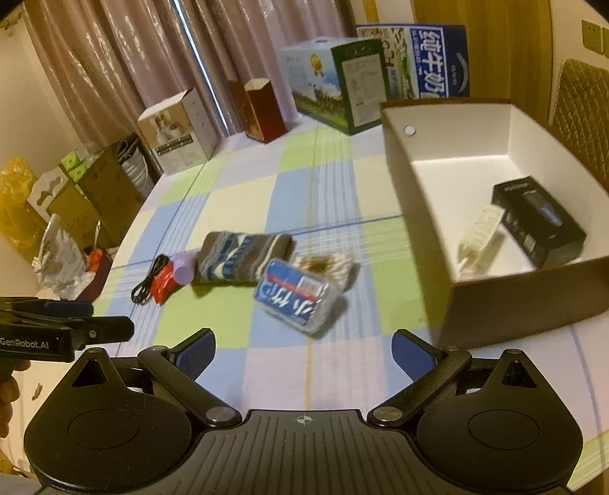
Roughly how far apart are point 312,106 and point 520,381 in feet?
2.321

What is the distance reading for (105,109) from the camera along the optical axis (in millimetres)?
1263

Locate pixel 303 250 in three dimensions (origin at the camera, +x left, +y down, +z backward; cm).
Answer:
(-0.1, -1.8, -38.0)

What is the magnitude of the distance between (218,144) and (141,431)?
79.6 centimetres

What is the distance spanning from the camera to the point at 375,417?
57 millimetres

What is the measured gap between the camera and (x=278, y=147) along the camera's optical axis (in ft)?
1.981

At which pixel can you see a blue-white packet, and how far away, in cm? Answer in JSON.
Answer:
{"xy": [295, 301], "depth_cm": 28.5}

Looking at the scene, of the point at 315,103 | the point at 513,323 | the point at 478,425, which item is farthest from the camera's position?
the point at 315,103

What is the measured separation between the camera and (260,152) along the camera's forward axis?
60.7 cm

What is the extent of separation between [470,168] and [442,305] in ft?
1.086

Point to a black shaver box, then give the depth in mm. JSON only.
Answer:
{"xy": [539, 225], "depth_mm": 242}

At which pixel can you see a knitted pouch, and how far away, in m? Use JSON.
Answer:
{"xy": [244, 257], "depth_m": 0.362}

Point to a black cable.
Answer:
(147, 286)

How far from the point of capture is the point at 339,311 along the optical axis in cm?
30.5

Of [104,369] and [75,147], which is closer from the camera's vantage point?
[104,369]

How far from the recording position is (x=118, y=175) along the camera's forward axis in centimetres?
117.7

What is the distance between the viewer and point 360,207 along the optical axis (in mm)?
405

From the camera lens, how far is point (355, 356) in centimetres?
26.5

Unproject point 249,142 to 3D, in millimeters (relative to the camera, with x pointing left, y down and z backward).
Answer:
(136, -305, -665)

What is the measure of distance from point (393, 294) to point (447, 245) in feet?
0.316

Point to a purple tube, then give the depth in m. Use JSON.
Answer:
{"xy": [183, 269], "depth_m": 0.342}

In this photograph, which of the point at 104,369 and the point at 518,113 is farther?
the point at 518,113
